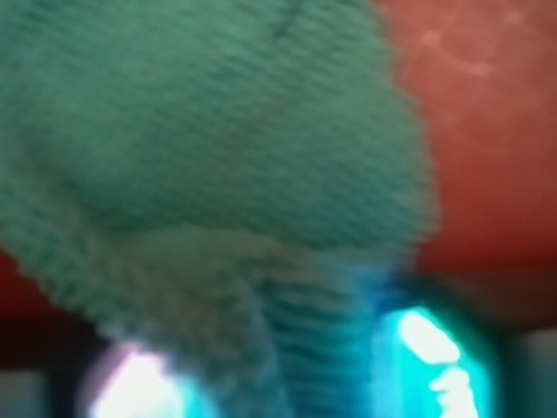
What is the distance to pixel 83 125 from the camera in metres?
0.061

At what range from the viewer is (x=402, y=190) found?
0.061m

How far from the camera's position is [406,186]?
6.1cm

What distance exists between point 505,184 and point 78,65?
0.061m

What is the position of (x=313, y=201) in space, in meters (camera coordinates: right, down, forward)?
(0.005, -0.001, 0.062)

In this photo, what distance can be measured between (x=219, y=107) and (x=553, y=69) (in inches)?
1.81

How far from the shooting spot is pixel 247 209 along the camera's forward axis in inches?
2.48

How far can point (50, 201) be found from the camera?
6.3cm

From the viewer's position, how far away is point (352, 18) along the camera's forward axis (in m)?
0.058

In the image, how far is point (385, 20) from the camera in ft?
0.193

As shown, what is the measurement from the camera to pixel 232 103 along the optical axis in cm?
6.0

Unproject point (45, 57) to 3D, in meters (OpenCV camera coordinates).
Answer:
(-0.032, -0.020, 0.060)

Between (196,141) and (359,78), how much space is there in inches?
0.92

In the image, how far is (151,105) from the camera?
0.060 meters

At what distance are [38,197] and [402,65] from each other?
0.173ft

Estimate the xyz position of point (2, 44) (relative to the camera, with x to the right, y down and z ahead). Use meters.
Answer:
(-0.038, -0.022, 0.060)

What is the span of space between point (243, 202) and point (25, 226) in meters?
0.030

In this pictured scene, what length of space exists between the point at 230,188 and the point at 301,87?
1.7 centimetres
